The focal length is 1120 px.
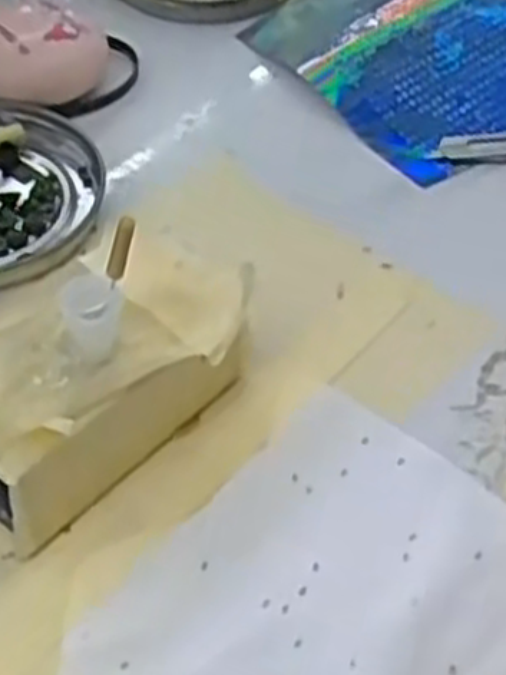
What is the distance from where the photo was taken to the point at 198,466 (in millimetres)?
285

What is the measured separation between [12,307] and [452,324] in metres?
0.126

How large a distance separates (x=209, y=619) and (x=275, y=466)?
0.150ft

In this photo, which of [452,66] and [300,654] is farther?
[452,66]

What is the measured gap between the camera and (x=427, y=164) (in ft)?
1.209

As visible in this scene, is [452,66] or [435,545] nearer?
[435,545]

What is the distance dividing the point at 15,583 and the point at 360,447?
0.305 feet

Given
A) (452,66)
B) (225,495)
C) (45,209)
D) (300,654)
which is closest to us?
(300,654)

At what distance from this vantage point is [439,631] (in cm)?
25.4

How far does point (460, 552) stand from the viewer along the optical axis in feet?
0.884

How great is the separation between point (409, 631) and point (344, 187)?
0.510 ft

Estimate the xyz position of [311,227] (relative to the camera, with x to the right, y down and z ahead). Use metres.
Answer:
(0.018, -0.034, 0.345)

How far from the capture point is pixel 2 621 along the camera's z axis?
253 mm

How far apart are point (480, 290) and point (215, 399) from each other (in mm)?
88

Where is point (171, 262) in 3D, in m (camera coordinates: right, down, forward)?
(-0.021, -0.019, 0.287)

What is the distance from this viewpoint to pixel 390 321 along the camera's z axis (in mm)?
320

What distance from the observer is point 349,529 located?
273 millimetres

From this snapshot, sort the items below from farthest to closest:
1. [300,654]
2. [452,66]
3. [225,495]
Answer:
[452,66] > [225,495] > [300,654]

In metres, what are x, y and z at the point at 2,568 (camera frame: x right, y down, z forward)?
(-0.059, 0.054, 0.263)

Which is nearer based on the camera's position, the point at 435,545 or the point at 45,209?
the point at 435,545

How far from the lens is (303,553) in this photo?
10.56 inches

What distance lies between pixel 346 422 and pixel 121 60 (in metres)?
0.173

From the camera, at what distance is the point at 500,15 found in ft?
1.331
